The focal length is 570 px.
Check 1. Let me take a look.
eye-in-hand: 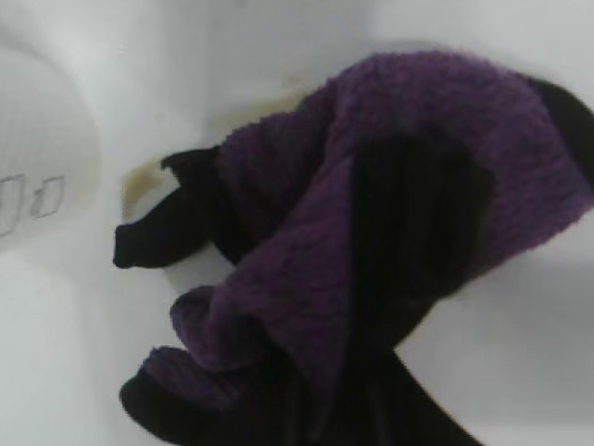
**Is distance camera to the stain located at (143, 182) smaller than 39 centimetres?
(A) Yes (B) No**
A

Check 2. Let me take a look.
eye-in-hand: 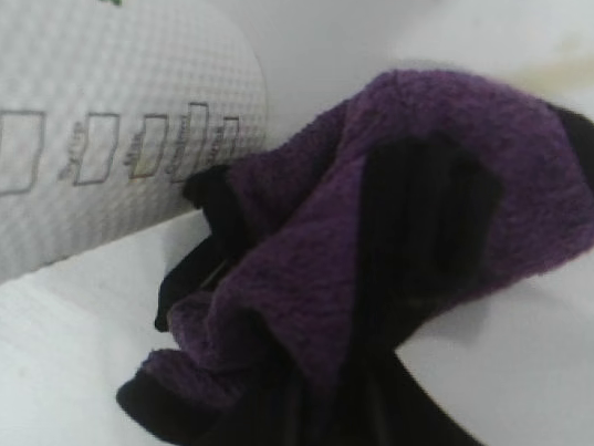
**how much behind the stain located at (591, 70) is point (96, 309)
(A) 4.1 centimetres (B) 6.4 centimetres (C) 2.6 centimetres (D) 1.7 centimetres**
B

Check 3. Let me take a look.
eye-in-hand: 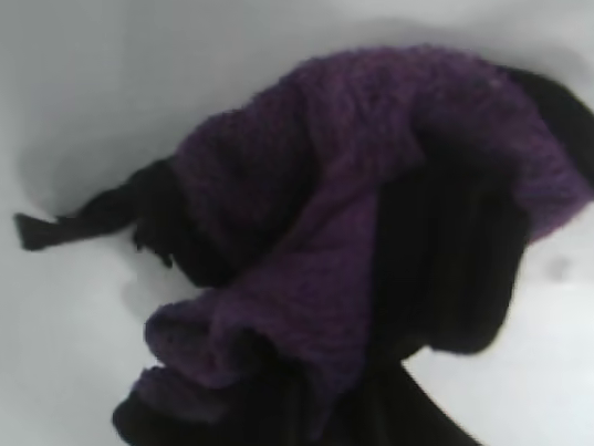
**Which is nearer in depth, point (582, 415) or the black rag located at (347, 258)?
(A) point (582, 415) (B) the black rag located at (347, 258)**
B

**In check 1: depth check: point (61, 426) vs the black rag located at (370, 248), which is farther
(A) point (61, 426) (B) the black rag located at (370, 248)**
A

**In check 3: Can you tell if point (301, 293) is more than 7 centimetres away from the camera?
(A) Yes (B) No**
A

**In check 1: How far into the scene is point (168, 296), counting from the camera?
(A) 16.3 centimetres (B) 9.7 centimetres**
A

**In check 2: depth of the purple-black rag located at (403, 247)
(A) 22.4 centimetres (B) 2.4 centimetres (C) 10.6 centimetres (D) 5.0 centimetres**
C

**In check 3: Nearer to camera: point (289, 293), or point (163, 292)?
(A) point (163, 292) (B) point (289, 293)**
B

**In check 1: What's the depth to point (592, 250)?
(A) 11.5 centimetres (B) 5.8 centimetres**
A

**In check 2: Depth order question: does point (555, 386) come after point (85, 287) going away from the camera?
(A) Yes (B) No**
B

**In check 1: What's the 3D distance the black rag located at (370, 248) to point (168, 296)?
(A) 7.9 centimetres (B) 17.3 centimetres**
A

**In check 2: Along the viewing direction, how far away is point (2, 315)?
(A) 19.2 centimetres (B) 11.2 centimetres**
A

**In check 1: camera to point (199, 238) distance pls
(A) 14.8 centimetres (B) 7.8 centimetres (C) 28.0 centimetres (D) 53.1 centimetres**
A

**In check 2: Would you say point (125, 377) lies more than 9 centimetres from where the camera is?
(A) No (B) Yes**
B

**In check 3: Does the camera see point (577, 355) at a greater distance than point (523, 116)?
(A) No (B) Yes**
B

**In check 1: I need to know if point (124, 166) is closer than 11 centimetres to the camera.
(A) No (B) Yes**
A

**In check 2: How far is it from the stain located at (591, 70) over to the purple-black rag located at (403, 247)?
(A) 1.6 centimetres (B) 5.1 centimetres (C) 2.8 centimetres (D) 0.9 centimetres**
B

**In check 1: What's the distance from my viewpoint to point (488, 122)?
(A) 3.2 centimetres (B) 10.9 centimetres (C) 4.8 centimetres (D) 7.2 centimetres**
B

